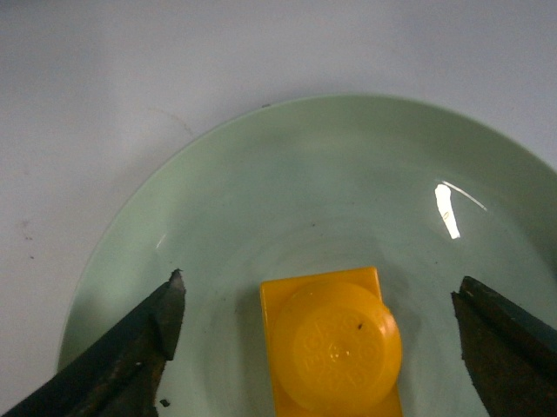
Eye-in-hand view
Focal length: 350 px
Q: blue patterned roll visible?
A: Nope.
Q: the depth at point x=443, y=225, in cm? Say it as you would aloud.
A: Thirteen centimetres.
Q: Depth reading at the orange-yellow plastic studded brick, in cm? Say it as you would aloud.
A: Eight centimetres.
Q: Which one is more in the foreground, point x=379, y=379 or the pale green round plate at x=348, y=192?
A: Point x=379, y=379.
